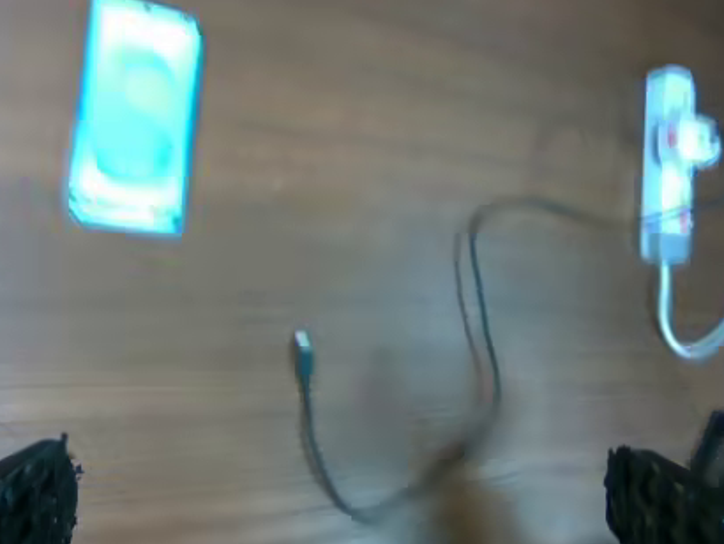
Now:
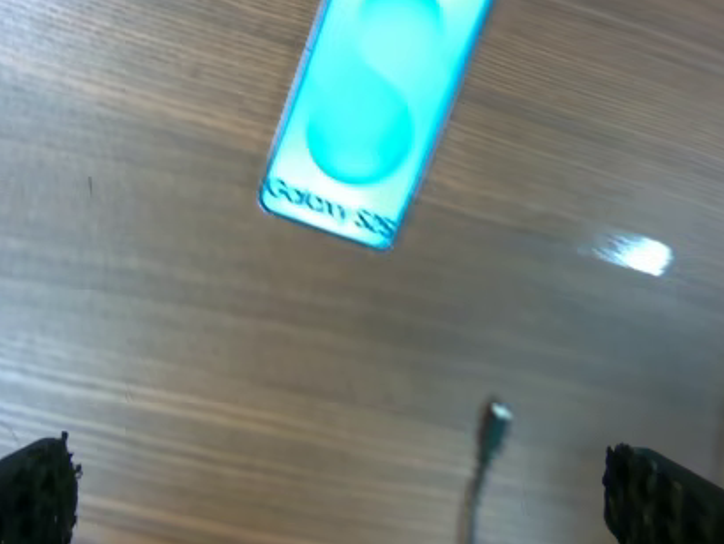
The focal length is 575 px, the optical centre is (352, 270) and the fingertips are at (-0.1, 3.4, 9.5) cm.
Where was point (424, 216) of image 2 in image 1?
[199, 203]
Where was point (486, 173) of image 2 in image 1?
[234, 165]
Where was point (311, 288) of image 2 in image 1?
[129, 274]
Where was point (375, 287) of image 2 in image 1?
[180, 262]
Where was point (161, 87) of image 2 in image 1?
out of view
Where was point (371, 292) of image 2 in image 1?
[178, 267]
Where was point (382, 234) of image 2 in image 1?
[170, 220]
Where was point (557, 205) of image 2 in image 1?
[291, 179]
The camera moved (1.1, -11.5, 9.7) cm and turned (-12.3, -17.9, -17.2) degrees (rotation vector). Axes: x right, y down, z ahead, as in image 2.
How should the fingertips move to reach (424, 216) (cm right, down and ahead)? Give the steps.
Same point in image 1: (199, 203)
Lens distortion: small
With the camera's turn undone = (199, 203) rotated by (12.3, 17.9, 17.2) degrees = (423, 60)
Parallax in y = 60 − 216 = -156 px
Pixels from centre = 60 − 270 = -210 px
Depth = (focal length × move down − pixels from centre × move ahead) ÷ parallax = (575 × (-11.5) − (-210) × 9.7) ÷ (-156) = (-6612.5 − (-2037)) ÷ (-156) = -4575.5 ÷ (-156) = 29.3 cm
Right of the camera = (x − centre x) × depth ÷ focal length = (424 − 352) × 29.3 ÷ 575 = 3.7 cm
Down from the camera = (y − centre y) × depth ÷ focal length = (216 − 270) × 29.3 ÷ 575 = -2.8 cm
From the fingertips = (right, down, depth) − fingertips = (3.7, -2.8, 29.3) − (-0.1, 3.4, 9.5) = (3.8, -6.2, 19.8) cm
Would the fingertips close on that exact spot? no
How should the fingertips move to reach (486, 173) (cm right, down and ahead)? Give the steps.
Same point in image 1: (234, 165)
Lens distortion: small
With the camera's turn undone = (234, 165) rotated by (12.3, 17.9, 17.2) degrees = (470, 27)
Parallax in y = 27 − 173 = -146 px
Pixels from centre = 27 − 270 = -243 px
Depth = (focal length × move down − pixels from centre × move ahead) ÷ parallax = (575 × (-11.5) − (-243) × 9.7) ÷ (-146) = (-6612.5 − (-2357.1)) ÷ (-146) = -4255.4 ÷ (-146) = 29.1 cm
Right of the camera = (x − centre x) × depth ÷ focal length = (486 − 352) × 29.1 ÷ 575 = 6.8 cm
Down from the camera = (y − centre y) × depth ÷ focal length = (173 − 270) × 29.1 ÷ 575 = -4.9 cm
From the fingertips = (right, down, depth) − fingertips = (6.8, -4.9, 29.1) − (-0.1, 3.4, 9.5) = (6.9, -8.3, 19.6) cm
Would the fingertips close on that exact spot? no
